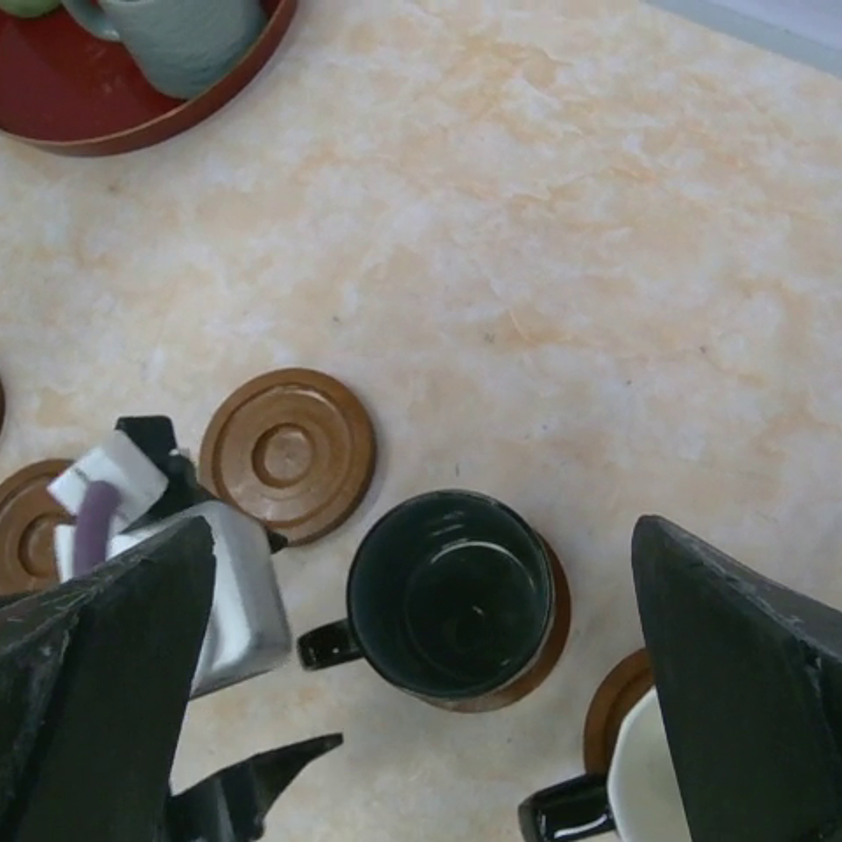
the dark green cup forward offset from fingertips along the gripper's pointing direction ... 3.8 inches.
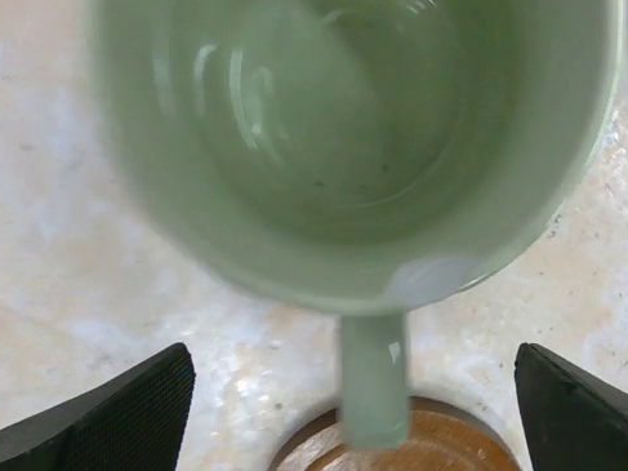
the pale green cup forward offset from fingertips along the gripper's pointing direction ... 3.0 inches.
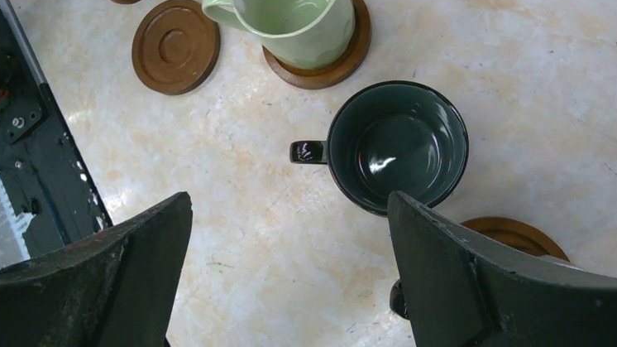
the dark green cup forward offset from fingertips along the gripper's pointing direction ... 4.8 inches.
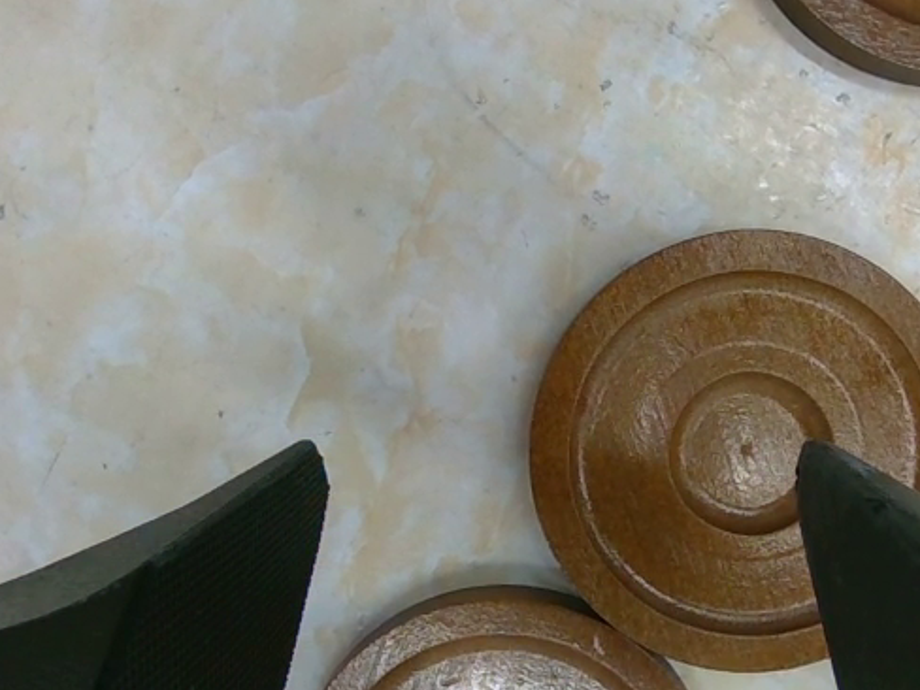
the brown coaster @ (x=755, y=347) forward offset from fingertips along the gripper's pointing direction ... 2.0 inches.
